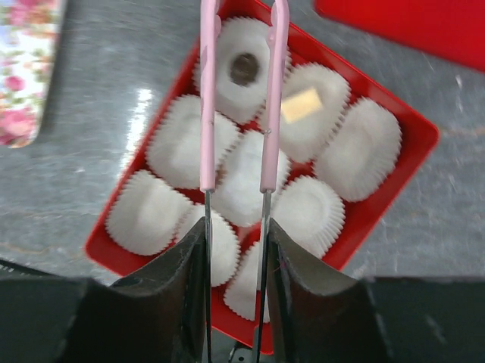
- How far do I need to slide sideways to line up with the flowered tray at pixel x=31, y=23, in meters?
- 0.186 m left or so.
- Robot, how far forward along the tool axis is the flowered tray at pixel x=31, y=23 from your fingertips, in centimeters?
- Something like 20.1 cm.
